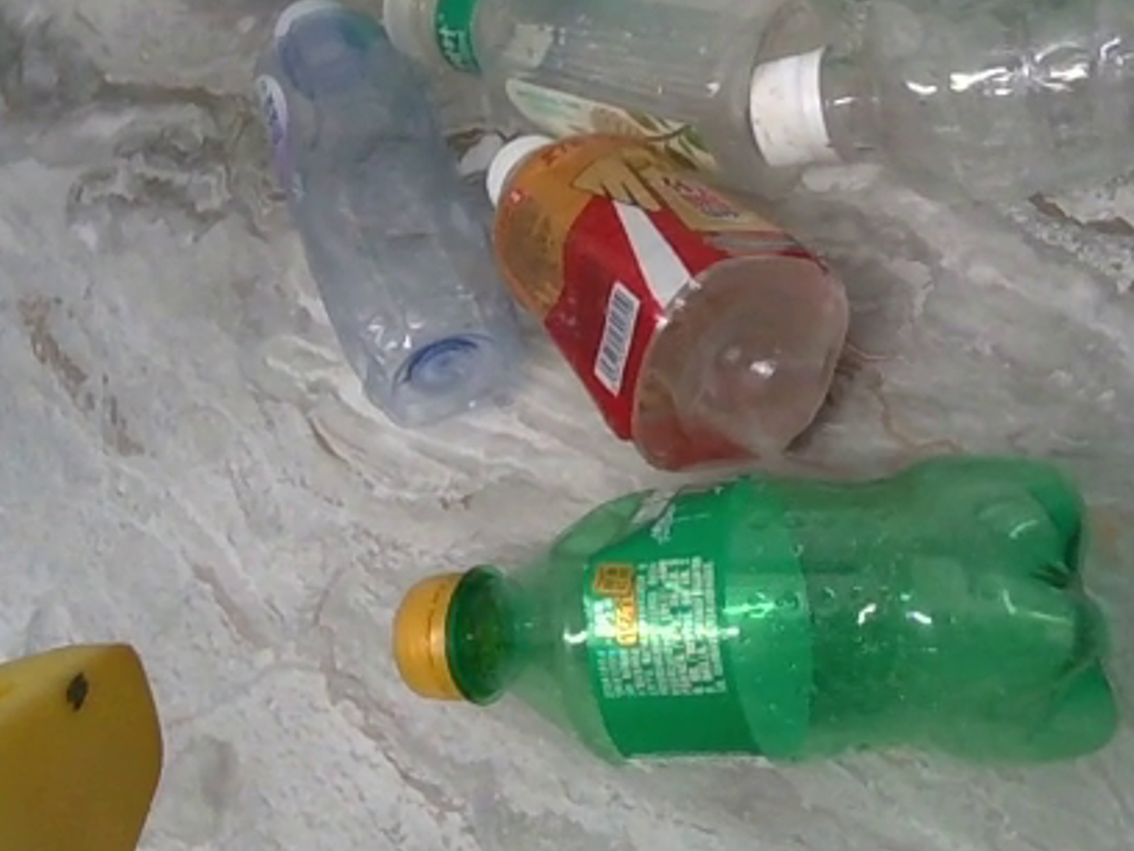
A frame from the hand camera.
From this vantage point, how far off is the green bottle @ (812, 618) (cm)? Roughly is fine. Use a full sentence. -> Measured from the camera, the green bottle @ (812, 618) is 21 centimeters away.
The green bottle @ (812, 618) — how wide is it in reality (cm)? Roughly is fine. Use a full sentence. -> The width of the green bottle @ (812, 618) is 6 centimeters.
